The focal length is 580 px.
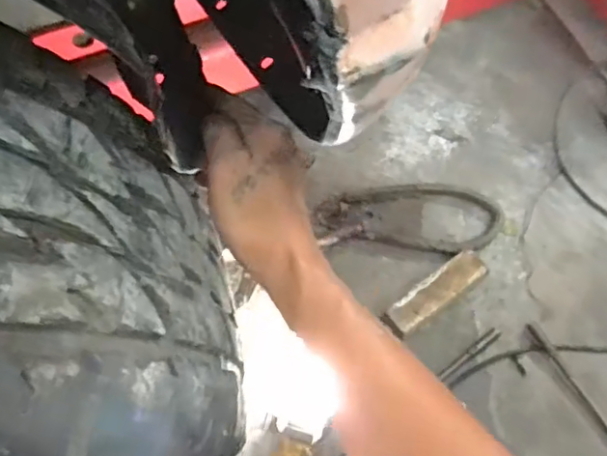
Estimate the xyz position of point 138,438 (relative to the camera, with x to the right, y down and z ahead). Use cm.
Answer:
(-7.5, 9.6, 26.7)

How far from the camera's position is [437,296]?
738 millimetres

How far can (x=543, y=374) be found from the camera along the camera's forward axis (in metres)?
0.705

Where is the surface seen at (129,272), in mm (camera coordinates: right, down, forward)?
(-83, 22, 280)

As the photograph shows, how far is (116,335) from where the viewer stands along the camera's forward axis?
10.41 inches

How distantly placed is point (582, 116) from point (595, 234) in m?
0.210

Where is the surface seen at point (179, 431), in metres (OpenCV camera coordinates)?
(-0.062, 0.102, 0.292)

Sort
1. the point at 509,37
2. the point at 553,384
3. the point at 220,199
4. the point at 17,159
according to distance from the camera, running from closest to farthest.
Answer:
1. the point at 17,159
2. the point at 220,199
3. the point at 553,384
4. the point at 509,37

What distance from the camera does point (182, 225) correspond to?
0.355 meters

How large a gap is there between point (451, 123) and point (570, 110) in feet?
0.641

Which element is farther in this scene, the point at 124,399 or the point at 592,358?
the point at 592,358

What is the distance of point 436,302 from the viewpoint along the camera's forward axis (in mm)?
733

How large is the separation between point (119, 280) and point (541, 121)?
0.806 m

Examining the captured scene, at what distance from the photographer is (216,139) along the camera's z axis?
0.362 meters

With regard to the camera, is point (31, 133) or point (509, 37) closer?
point (31, 133)

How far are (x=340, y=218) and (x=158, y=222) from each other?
0.502 metres

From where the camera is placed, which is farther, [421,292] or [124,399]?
[421,292]

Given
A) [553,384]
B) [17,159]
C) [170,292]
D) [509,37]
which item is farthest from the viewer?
[509,37]

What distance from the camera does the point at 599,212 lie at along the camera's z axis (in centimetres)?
80.9

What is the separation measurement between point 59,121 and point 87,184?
3.3 cm

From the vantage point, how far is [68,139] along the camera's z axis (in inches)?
11.02

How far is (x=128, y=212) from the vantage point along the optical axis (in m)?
0.301

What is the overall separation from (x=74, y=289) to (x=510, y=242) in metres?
0.674
